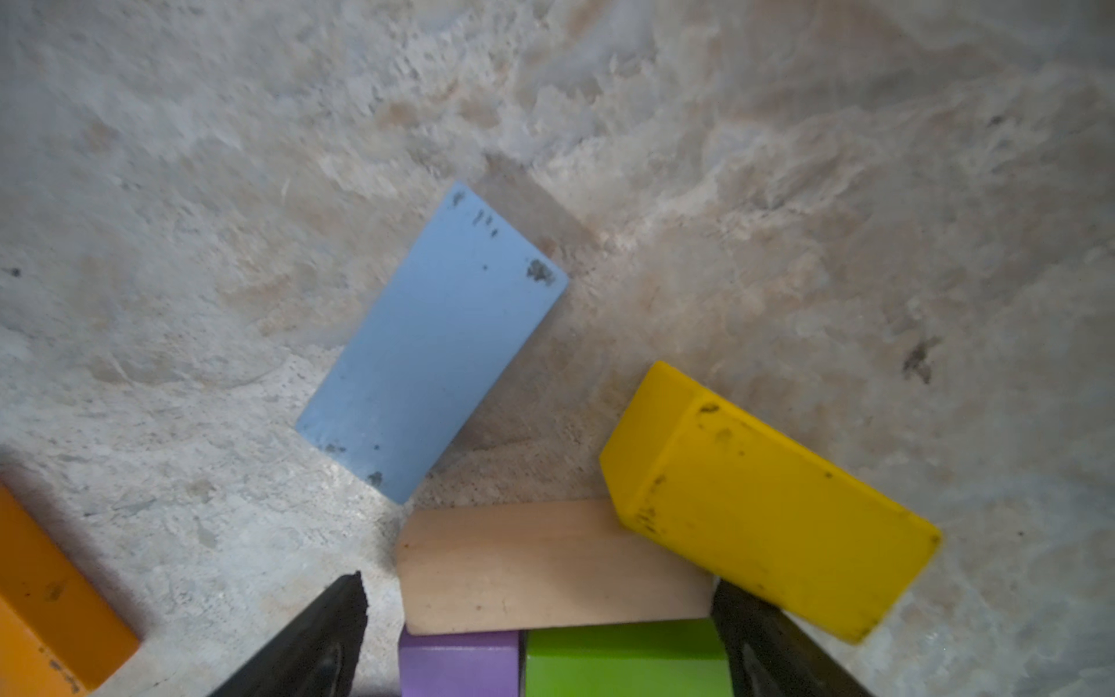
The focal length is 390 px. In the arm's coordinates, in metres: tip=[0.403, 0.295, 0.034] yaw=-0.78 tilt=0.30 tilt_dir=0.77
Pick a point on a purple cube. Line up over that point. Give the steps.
Purple cube: pixel (447, 664)
Where the gripper would land: (533, 598)
Error right in the picture ≈ -0.021 m
Error up in the picture ≈ -0.017 m
Picture right, in the arm's axes = (cos(yaw), sin(yaw)) = (cos(-0.78), sin(-0.78)) = (0.711, -0.703)
Picture up, in the arm's axes = (-sin(yaw), cos(yaw)) = (0.703, 0.711)
Move = error right × picture right + error up × picture up = -0.021 × (0.711, -0.703) + (-0.017) × (0.703, 0.711) = (-0.027, 0.003) m
Target = tip + move = (0.403, 0.295) + (-0.027, 0.003) = (0.376, 0.298) m
Distance to move = √((-0.027)² + 0.003²) = 0.027 m
Lined up before moving (within 0.02 m)? 0.027 ≥ 0.02, so no
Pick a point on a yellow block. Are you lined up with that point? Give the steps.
Yellow block: pixel (718, 487)
Where the gripper would land: (533, 598)
Error right in the picture ≈ 0.035 m
Error up in the picture ≈ 0.034 m
Picture right, in the arm's axes = (cos(yaw), sin(yaw)) = (cos(-0.78), sin(-0.78)) = (0.711, -0.703)
Picture up, in the arm's axes = (-sin(yaw), cos(yaw)) = (0.703, 0.711)
Move = error right × picture right + error up × picture up = 0.035 × (0.711, -0.703) + 0.034 × (0.703, 0.711) = (0.049, 0.000) m
Target = tip + move = (0.403, 0.295) + (0.049, 0.000) = (0.452, 0.295) m
Distance to move = √(0.049² + 0.000²) = 0.049 m
Lined up (within 0.02 m)? 0.049 ≥ 0.02, so no
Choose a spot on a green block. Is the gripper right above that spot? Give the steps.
Green block: pixel (652, 659)
Where the gripper would land: (533, 598)
Error right in the picture ≈ 0.030 m
Error up in the picture ≈ -0.016 m
Picture right, in the arm's axes = (cos(yaw), sin(yaw)) = (cos(-0.78), sin(-0.78)) = (0.711, -0.703)
Picture up, in the arm's axes = (-sin(yaw), cos(yaw)) = (0.703, 0.711)
Move = error right × picture right + error up × picture up = 0.030 × (0.711, -0.703) + (-0.016) × (0.703, 0.711) = (0.010, -0.032) m
Target = tip + move = (0.403, 0.295) + (0.010, -0.032) = (0.413, 0.263) m
Distance to move = √(0.010² + (-0.032)²) = 0.034 m
Lined up (within 0.02 m)? 0.034 ≥ 0.02, so no
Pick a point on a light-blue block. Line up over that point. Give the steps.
Light-blue block: pixel (474, 288)
Where the gripper would land: (533, 598)
Error right in the picture ≈ -0.012 m
Error up in the picture ≈ 0.069 m
Picture right, in the arm's axes = (cos(yaw), sin(yaw)) = (cos(-0.78), sin(-0.78)) = (0.711, -0.703)
Picture up, in the arm's axes = (-sin(yaw), cos(yaw)) = (0.703, 0.711)
Move = error right × picture right + error up × picture up = -0.012 × (0.711, -0.703) + 0.069 × (0.703, 0.711) = (0.040, 0.057) m
Target = tip + move = (0.403, 0.295) + (0.040, 0.057) = (0.443, 0.352) m
Distance to move = √(0.040² + 0.057²) = 0.070 m
Lined up before moving (within 0.02 m)? 0.070 ≥ 0.02, so no
